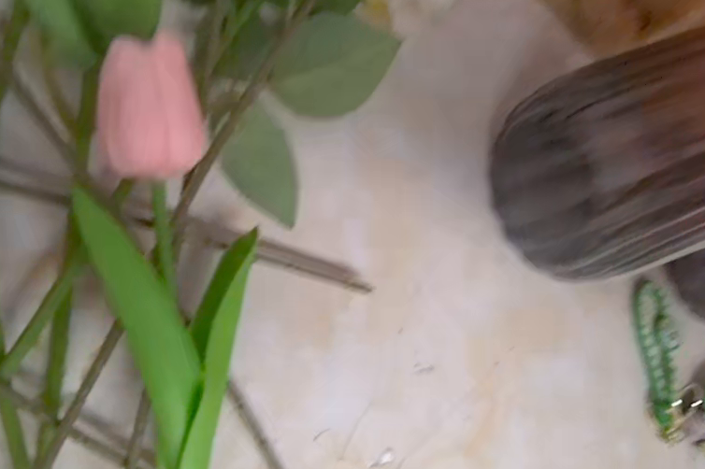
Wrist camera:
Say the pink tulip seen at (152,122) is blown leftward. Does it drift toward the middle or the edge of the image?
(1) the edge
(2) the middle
(1) the edge
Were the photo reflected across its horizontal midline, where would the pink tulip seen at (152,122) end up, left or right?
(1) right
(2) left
(2) left
